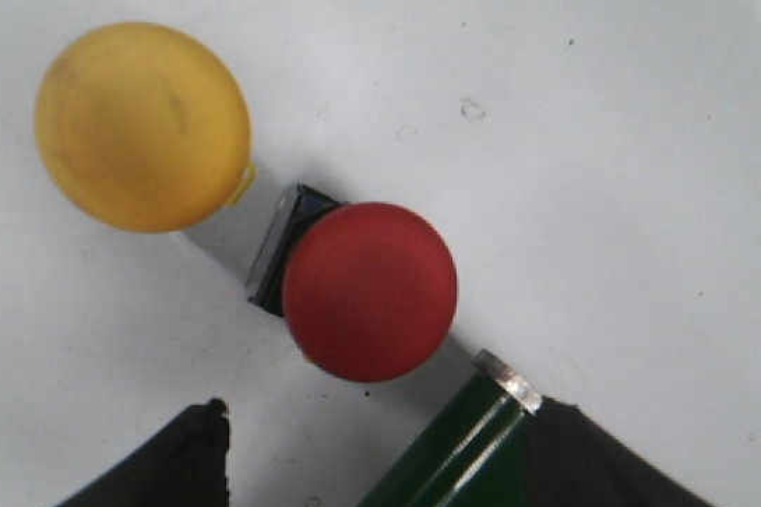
**Reading the image from its top edge downward, does the red button at (370, 274) come before the yellow button at (144, 127)?**
no

**Pick the item nearer the photo's left edge: the red button at (370, 274) or the yellow button at (144, 127)?**
the yellow button

**To remove the yellow button at (144, 127) from the shot by discarding one half, left or right, which half goes?**
left

**If you slide a card upward over the picture from the bottom, which of the red button at (370, 274) or the yellow button at (144, 127) disappears sooner?**
the red button

